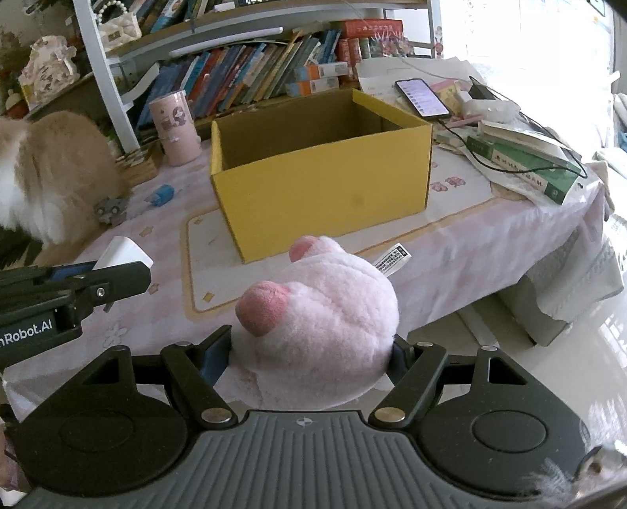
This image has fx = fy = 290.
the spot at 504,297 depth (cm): 95.7
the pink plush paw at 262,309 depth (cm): 9.1
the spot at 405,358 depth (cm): 9.3
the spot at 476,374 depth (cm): 6.8
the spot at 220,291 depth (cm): 30.6
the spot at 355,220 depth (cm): 33.5
